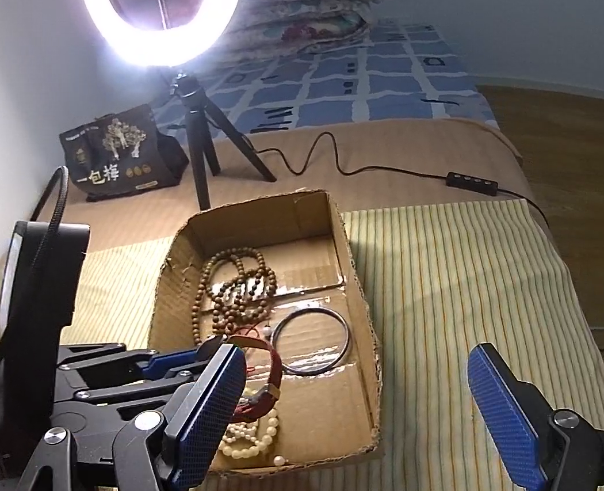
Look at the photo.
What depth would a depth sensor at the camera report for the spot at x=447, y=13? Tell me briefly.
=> About 46.5 inches from the camera.
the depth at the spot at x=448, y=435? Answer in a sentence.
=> That's 8.6 inches.
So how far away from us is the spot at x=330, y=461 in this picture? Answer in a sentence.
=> That's 6.9 inches.
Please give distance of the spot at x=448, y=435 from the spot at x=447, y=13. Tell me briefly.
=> Roughly 61.8 inches.
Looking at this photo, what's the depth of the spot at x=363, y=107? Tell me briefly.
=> 25.6 inches, roughly.
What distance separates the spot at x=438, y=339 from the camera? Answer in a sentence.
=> I'd estimate 10.8 inches.
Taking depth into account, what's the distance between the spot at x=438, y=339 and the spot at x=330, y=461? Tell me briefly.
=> Around 5.9 inches, point to point.
